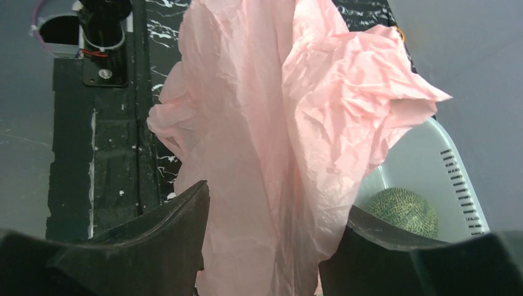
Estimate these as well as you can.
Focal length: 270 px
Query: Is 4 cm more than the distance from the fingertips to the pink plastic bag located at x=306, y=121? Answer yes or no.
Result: no
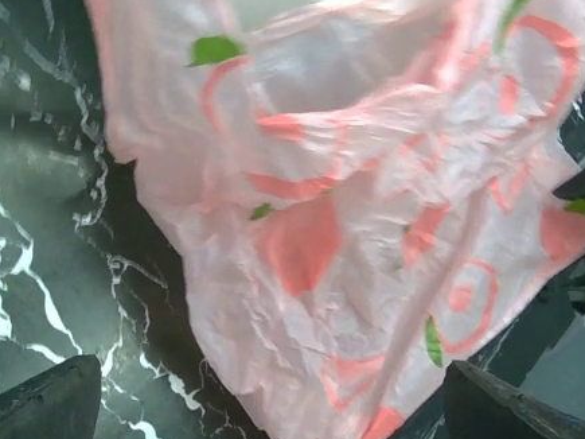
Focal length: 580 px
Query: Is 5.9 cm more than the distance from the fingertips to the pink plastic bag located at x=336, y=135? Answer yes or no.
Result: no
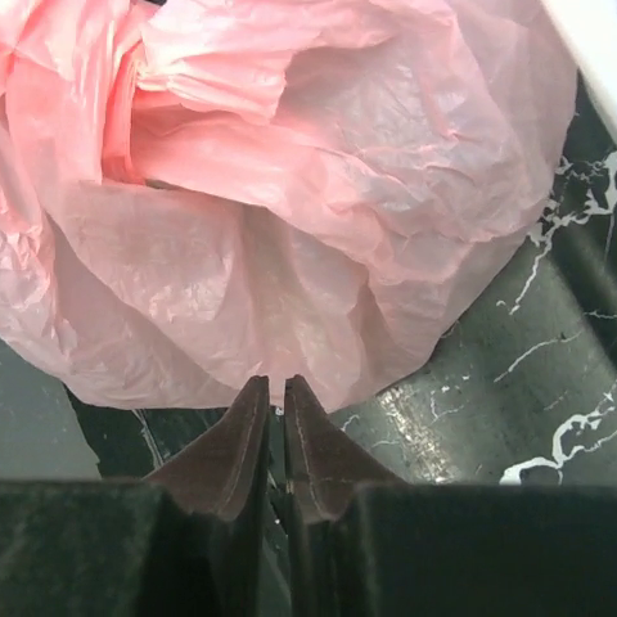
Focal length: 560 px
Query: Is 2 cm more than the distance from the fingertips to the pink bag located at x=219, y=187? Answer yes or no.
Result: no
